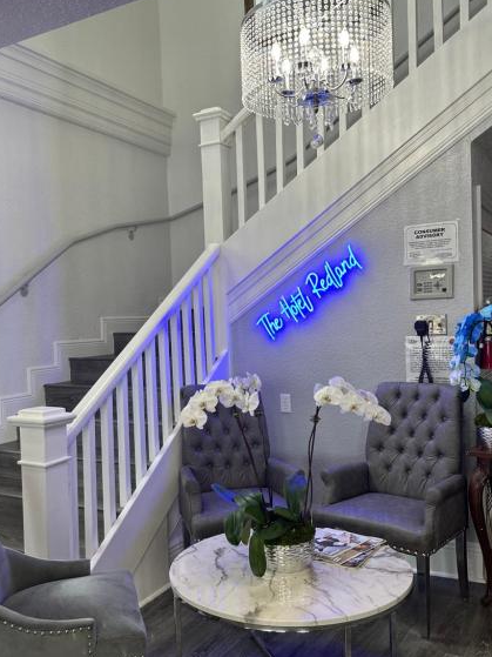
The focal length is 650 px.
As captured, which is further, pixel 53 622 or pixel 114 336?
pixel 114 336

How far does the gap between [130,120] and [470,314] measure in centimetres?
349

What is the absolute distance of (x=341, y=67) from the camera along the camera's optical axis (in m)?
2.89

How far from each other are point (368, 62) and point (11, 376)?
2956 millimetres

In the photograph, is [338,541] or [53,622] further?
[338,541]

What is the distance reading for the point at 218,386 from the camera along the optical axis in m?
2.45

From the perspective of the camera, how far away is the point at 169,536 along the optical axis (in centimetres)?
364

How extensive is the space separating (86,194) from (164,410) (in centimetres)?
222

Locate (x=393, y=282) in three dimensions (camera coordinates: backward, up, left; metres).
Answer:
(-3.80, 0.26, -0.85)

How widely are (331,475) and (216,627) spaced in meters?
0.96

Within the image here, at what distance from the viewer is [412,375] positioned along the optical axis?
3760mm

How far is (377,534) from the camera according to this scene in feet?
10.3

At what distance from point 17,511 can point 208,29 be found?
447 centimetres

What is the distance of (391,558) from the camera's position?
2.52 metres

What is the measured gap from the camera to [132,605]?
2.28m

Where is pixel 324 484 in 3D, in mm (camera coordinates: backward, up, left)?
(-3509, -843, -423)

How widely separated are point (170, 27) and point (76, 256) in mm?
2553

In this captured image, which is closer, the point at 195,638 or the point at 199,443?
the point at 195,638

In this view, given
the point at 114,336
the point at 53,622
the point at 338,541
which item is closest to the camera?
the point at 53,622

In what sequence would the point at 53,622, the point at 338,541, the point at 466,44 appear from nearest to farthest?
the point at 53,622
the point at 338,541
the point at 466,44

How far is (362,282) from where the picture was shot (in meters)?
3.88

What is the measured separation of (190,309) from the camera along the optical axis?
3958mm

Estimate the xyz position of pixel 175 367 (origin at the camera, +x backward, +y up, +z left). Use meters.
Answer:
(-3.78, -0.23, 0.41)
